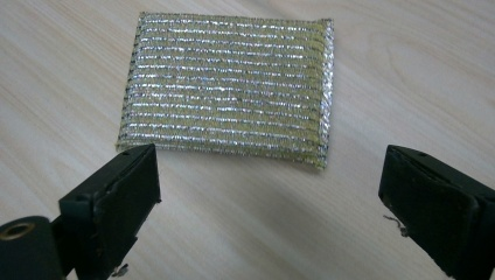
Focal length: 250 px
Can you estimate how long the gold scouring cloth is, in mm? Return JSON. -> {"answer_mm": 129}
How far away from the viewer does the gold scouring cloth sit, in mm? Return JSON. -> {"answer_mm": 156}
